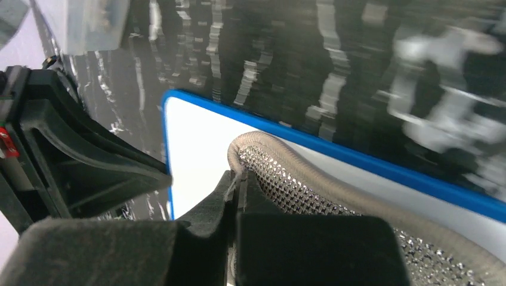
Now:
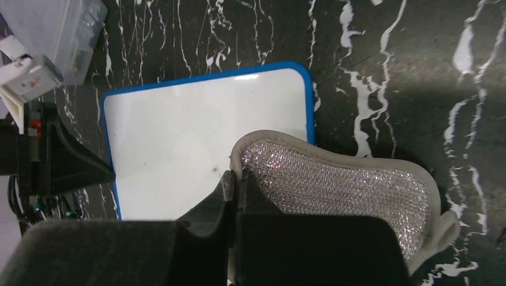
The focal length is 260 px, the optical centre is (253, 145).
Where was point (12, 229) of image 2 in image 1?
hidden
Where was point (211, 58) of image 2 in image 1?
[424, 43]
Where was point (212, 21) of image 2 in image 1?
out of view
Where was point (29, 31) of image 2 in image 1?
out of view
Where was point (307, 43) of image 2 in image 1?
out of view
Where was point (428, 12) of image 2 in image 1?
out of view
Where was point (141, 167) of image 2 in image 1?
hidden
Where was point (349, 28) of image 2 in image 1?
out of view
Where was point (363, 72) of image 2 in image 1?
out of view
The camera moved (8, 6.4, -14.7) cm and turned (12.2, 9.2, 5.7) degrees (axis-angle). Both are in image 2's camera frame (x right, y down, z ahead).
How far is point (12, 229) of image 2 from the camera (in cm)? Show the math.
In image 1: hidden, so can't triangulate
Depth by eye ≈ 61.6 cm
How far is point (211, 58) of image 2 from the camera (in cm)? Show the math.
In image 1: (424, 43)
Lens distortion: small
With the camera's turn undone = (424, 43) rotated by (-12.2, -9.2, -5.7) degrees = (355, 96)
Shift in x = 355 - 211 = 144 px
Pixels from centre = 355 - 253 = 102 px
Depth = (focal length · move right - pixels from centre · move ahead) / shift = (260 · 8 - 102 · (-14.7)) / 144 = (2080 - (-1499.4)) / 144 = 3579.4 / 144 = 24.9 cm
